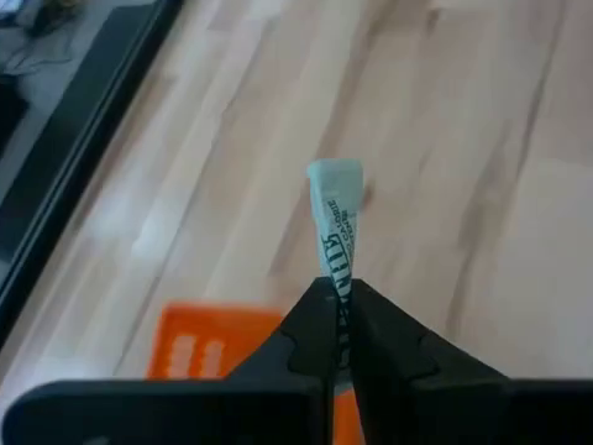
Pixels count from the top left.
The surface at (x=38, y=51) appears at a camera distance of 92.9 inches.
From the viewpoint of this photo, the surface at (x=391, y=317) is 3.2 inches away.
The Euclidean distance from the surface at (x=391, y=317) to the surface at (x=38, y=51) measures 115.4 inches.
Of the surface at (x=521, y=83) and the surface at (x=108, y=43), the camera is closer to the surface at (x=521, y=83).
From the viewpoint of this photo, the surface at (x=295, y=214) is 10.9 inches away.
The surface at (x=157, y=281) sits 12.0 inches from the camera.
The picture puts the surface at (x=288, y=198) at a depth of 11.1 inches.
